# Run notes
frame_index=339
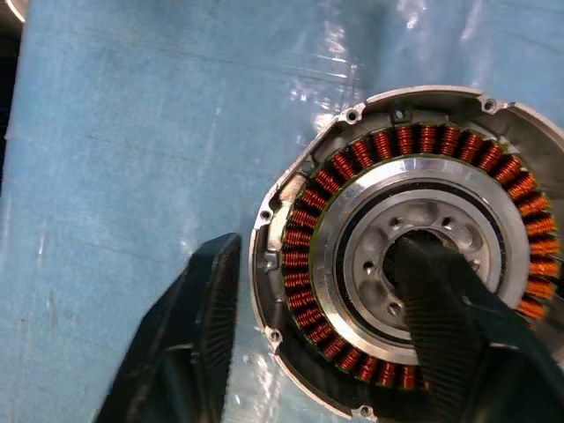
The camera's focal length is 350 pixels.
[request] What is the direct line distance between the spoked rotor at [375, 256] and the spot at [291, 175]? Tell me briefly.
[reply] I'd say 3.5 centimeters.
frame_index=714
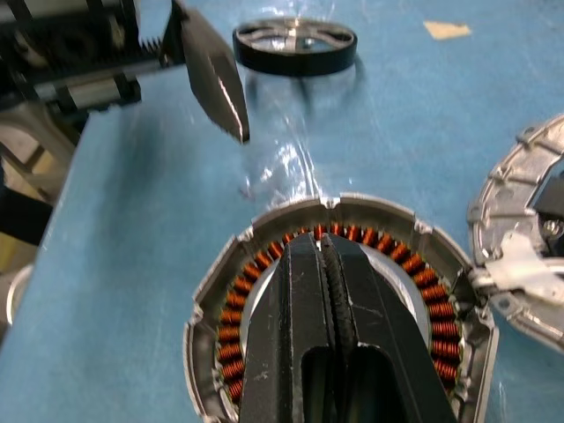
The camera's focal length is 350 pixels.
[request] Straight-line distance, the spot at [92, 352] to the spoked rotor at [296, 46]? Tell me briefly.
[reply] Looks like 20.0 centimeters.
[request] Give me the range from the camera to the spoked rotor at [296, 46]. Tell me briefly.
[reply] Estimated at 21.4 centimeters.
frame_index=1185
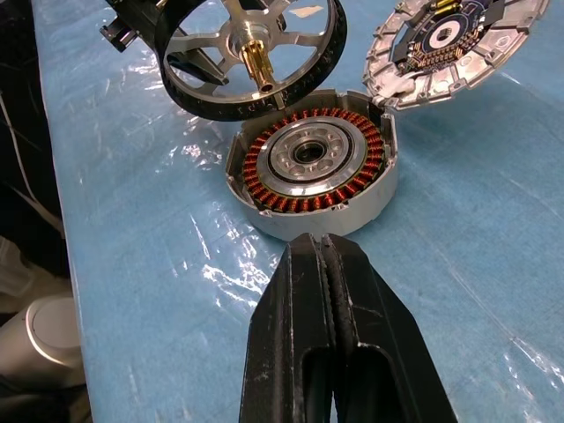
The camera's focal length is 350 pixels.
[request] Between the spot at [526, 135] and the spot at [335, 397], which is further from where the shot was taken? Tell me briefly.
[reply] The spot at [526, 135] lies farther out.
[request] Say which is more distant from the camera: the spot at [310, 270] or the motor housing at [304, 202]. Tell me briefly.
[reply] The motor housing at [304, 202] is farther.
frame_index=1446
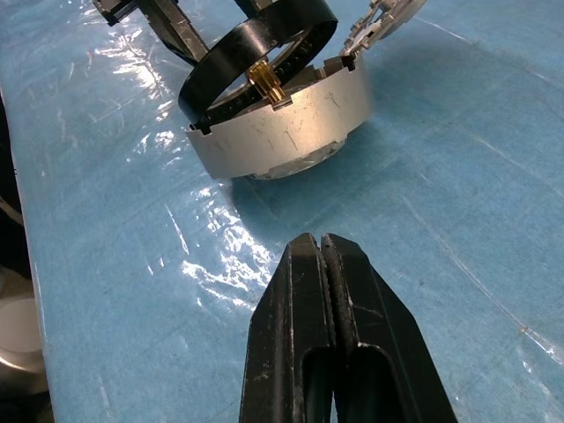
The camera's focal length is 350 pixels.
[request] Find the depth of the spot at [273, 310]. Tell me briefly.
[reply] Approximately 6.9 centimeters.
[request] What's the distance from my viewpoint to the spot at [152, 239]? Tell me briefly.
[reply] The camera is 20.0 centimeters from the spot at [152, 239].
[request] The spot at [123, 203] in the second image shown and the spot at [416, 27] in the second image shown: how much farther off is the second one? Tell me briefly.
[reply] My estimate is 4.2 centimeters.
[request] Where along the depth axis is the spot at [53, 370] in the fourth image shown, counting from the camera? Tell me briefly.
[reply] Around 17.1 centimeters.
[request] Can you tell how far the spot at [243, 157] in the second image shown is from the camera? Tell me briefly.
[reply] 21.5 centimeters.
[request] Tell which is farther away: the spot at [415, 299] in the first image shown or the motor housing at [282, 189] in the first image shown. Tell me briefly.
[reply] Looks like the motor housing at [282, 189] in the first image shown.
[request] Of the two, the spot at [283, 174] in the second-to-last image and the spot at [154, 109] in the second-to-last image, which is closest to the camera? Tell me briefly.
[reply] Going with the spot at [283, 174] in the second-to-last image.
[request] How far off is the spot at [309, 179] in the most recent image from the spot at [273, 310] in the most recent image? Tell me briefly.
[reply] Close to 13.0 centimeters.
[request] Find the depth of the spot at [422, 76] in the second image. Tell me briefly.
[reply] I'd say 22.3 centimeters.
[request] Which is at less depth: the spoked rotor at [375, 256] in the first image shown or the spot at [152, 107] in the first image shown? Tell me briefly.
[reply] The spoked rotor at [375, 256] in the first image shown is closest.
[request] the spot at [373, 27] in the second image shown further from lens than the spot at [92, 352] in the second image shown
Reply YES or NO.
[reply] YES.
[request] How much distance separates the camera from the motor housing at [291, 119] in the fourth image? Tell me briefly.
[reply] About 13.8 centimeters from the camera.
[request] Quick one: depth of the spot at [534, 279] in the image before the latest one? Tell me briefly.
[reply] Close to 15.3 centimeters.
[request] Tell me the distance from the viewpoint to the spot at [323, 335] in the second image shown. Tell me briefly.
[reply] Approximately 6.2 centimeters.
